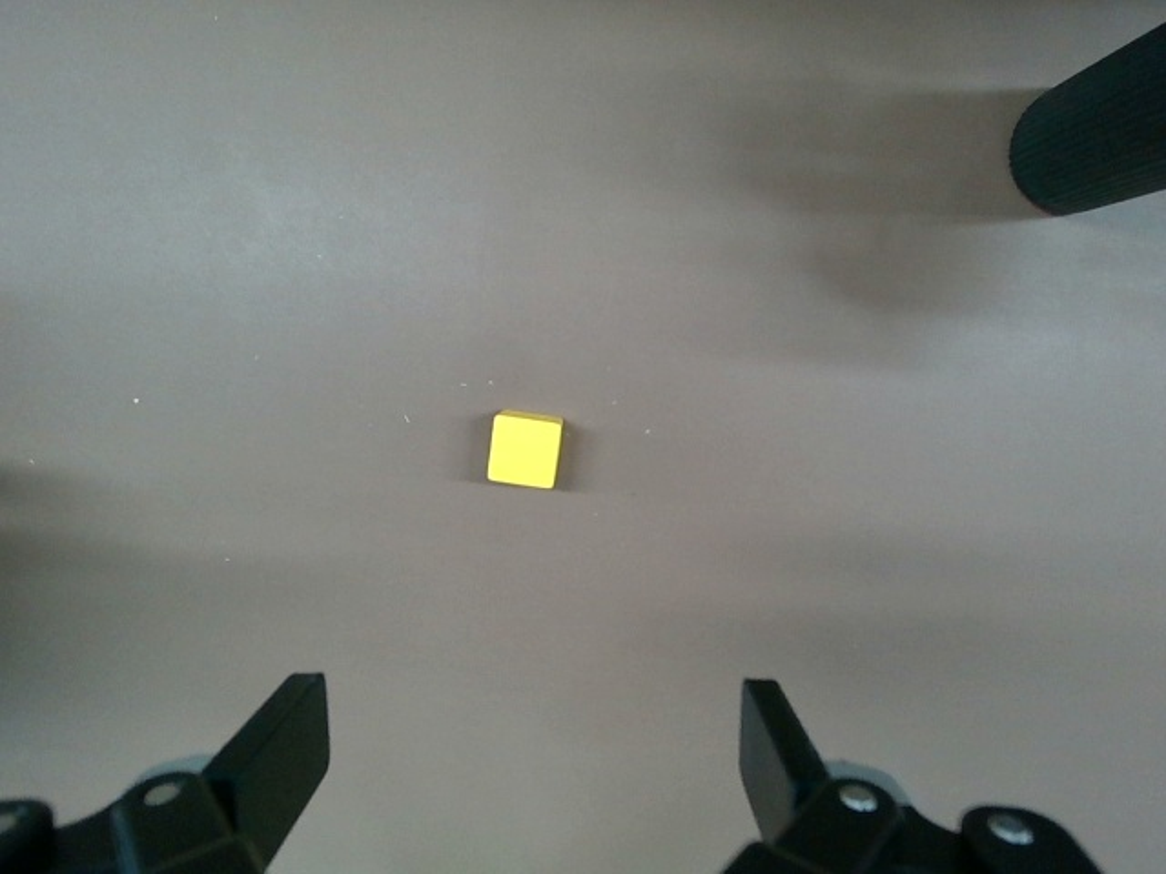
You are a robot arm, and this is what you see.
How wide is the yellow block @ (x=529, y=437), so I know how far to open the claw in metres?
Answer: 0.051
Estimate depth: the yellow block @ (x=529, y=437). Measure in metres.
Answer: 0.517
